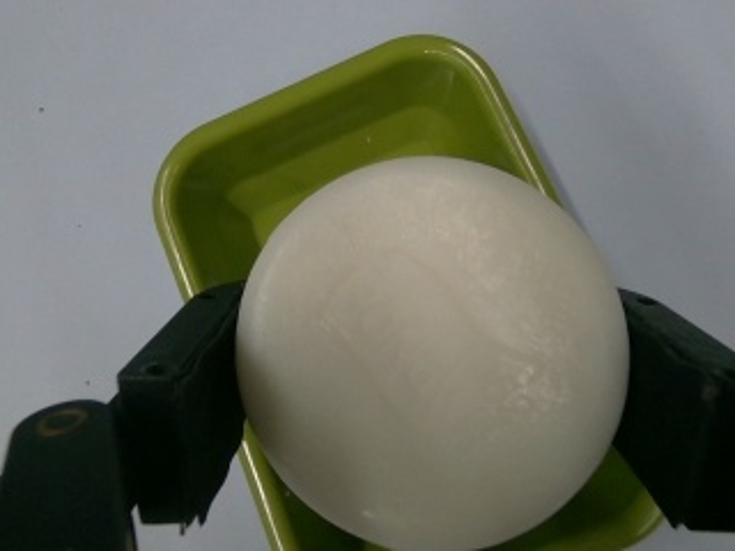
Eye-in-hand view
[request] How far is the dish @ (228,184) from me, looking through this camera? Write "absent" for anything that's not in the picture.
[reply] About 0.138 m.
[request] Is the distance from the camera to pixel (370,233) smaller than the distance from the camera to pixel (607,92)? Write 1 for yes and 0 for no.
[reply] 1
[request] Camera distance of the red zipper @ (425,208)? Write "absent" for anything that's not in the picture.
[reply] absent
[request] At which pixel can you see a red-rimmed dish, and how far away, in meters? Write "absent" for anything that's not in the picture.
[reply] absent
